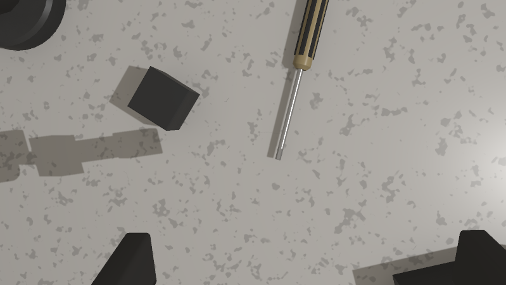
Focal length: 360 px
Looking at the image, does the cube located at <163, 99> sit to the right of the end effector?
no

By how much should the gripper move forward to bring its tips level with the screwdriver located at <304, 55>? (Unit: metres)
0.194 metres

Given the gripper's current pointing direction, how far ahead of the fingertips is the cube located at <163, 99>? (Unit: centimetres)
17.0 centimetres

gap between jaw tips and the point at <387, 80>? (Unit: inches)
8.7 inches

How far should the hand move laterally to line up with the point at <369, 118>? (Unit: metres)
right 0.073 metres

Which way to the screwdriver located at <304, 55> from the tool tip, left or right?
right

